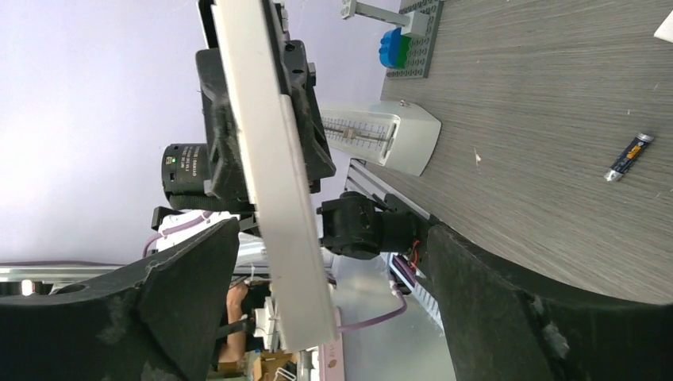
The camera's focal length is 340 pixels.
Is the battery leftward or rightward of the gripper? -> I'm going with right.
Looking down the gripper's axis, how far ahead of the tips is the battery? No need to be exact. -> 11 centimetres forward.
